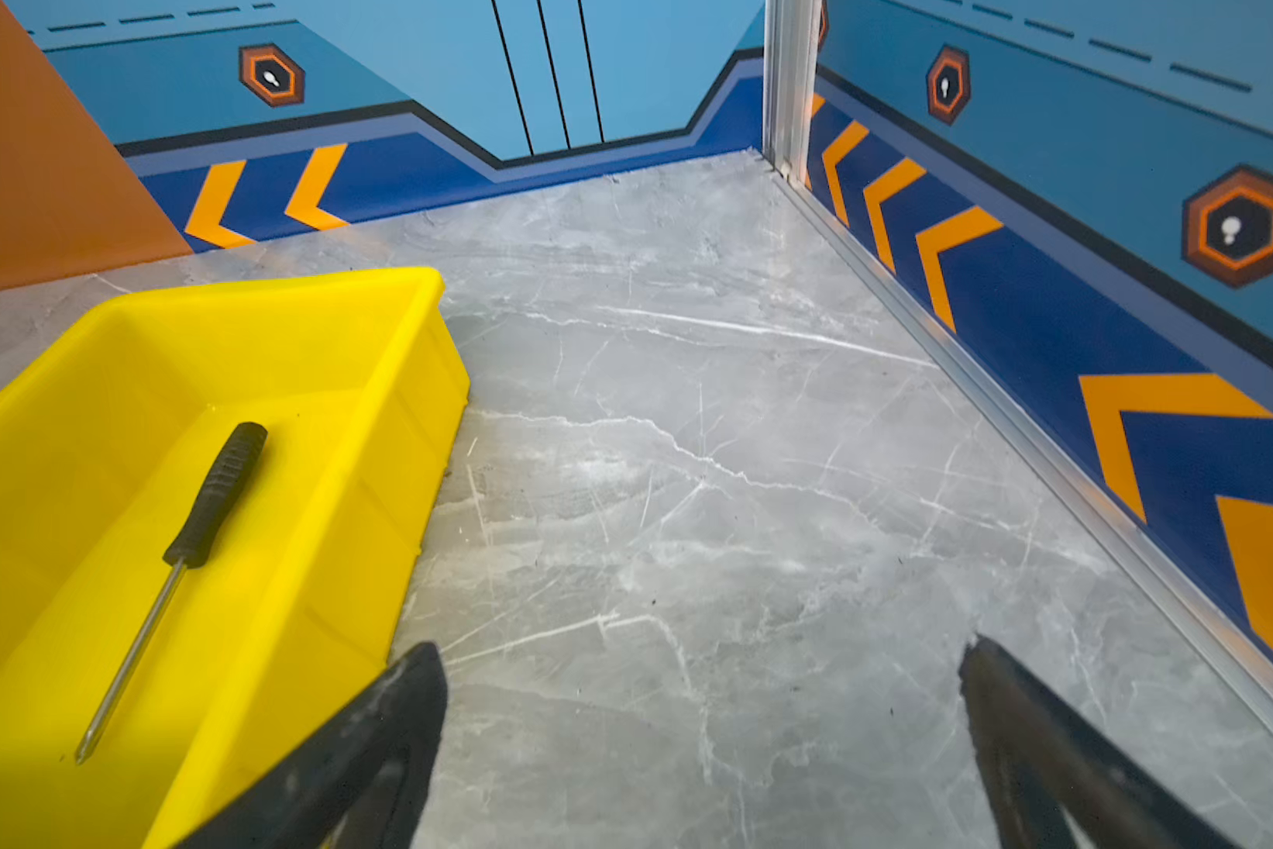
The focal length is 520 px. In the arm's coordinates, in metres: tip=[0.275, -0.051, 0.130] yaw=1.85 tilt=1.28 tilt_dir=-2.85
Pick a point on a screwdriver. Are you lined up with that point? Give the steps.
Screwdriver: at (213, 507)
Going straight down, the gripper lands at: (726, 809)
Gap right in the picture ≈ -0.242 m
Gap up in the picture ≈ 0.105 m
Picture right, in the arm's axes = (cos(yaw), sin(yaw)) = (cos(1.85), sin(1.85)) = (-0.276, 0.961)
Picture up, in the arm's axes = (-sin(yaw), cos(yaw)) = (-0.961, -0.276)
Move = gap right * picture right + gap up * picture up = -0.242 * (-0.276, 0.961) + 0.105 * (-0.961, -0.276) = (-0.034, -0.262) m
Target = tip + move = (0.275, -0.051) + (-0.034, -0.262) = (0.241, -0.313) m
Distance to move = sqrt((-0.034)^2 + (-0.262)^2) = 0.264 m
Lined up (within 0.02 m)? 0.264 >= 0.02, so no
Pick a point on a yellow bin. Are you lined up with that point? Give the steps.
Yellow bin: at (363, 442)
Going straight down, the gripper lands at: (726, 809)
Gap right in the picture ≈ -0.134 m
Gap up in the picture ≈ 0.092 m
Picture right, in the arm's axes = (cos(yaw), sin(yaw)) = (cos(1.85), sin(1.85)) = (-0.276, 0.961)
Picture up, in the arm's axes = (-sin(yaw), cos(yaw)) = (-0.961, -0.276)
Move = gap right * picture right + gap up * picture up = -0.134 * (-0.276, 0.961) + 0.092 * (-0.961, -0.276) = (-0.051, -0.154) m
Target = tip + move = (0.275, -0.051) + (-0.051, -0.154) = (0.224, -0.205) m
Distance to move = sqrt((-0.051)^2 + (-0.154)^2) = 0.162 m
Lined up (within 0.02 m)? 0.162 >= 0.02, so no
